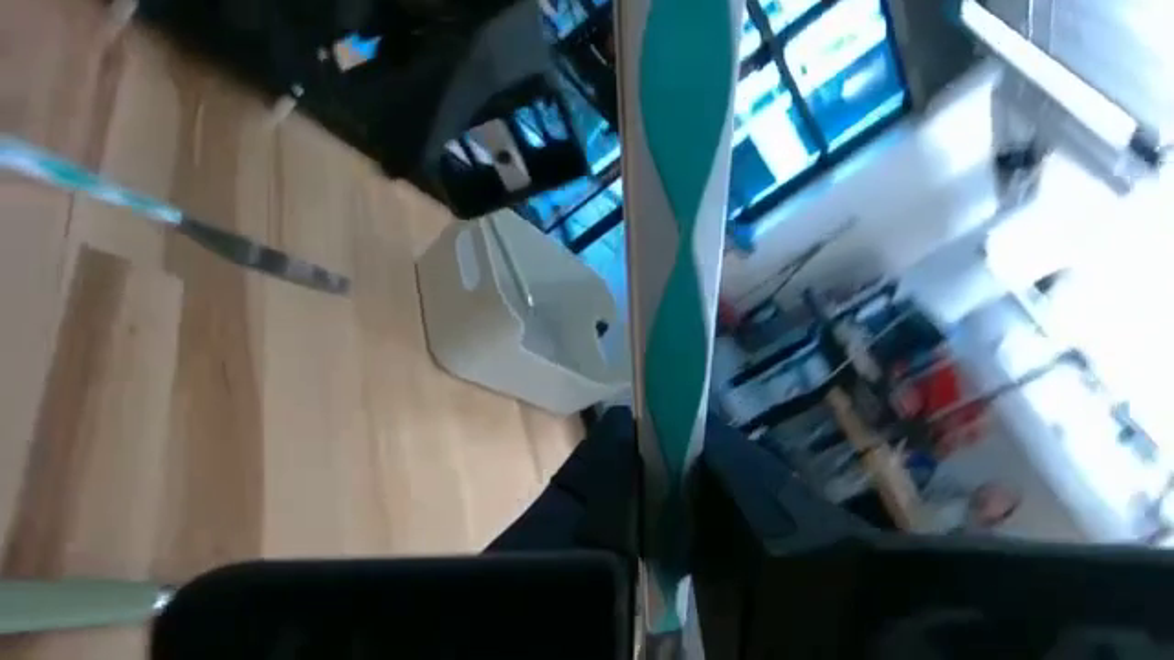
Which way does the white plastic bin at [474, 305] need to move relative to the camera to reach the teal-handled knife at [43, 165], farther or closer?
Closer
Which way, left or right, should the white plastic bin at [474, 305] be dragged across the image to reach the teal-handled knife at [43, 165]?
Left
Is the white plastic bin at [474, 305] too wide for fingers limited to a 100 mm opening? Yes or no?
Yes
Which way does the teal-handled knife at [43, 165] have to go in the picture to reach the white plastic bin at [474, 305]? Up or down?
Down
